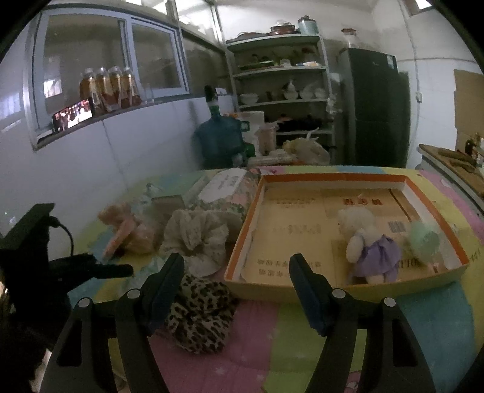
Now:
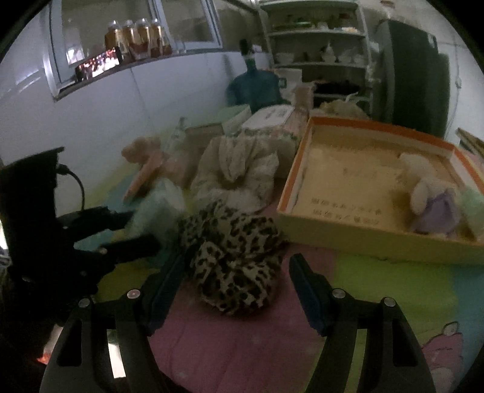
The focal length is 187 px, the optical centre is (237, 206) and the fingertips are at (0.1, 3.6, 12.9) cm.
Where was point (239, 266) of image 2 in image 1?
[199, 319]
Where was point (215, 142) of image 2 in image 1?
[176, 215]
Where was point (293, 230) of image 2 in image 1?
[241, 290]
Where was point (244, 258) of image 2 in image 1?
[203, 314]
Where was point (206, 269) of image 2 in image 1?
[175, 322]
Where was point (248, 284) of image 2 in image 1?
[207, 332]
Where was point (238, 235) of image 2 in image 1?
[197, 297]
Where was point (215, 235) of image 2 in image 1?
[180, 297]
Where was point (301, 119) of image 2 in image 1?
[251, 184]
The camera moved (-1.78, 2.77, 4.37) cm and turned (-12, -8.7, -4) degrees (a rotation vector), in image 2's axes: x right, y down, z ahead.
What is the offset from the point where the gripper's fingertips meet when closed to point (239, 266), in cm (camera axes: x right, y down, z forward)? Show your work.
Match in image 1: (199, 319)
Lens distortion: too large to triangulate
Depth: about 12.2 cm
Right of the camera = (x - centre x) * depth / focal length = (239 - 237) * 12.2 / 187 = 0.1 cm
Down from the camera = (y - centre y) * depth / focal length = (266 - 206) * 12.2 / 187 = 3.9 cm
Offset = (right, down, depth) - fingertips = (0.1, 3.9, 12.2) - (0.1, 3.6, 12.9) = (0.0, 0.3, -0.7) cm
Is that point where the fingertips would close? yes
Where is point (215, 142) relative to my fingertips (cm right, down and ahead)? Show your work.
Match in image 1: (176, 215)
Lens distortion: too large to triangulate
Depth: about 19.8 cm
Right of the camera: about -2.5 cm
Down from the camera: about -7.1 cm
Offset = (right, down, depth) - fingertips = (-2.5, -7.1, 19.8) - (0.1, 3.6, 12.9) = (-2.6, -10.7, 6.9) cm
Is that point where the fingertips would close? no
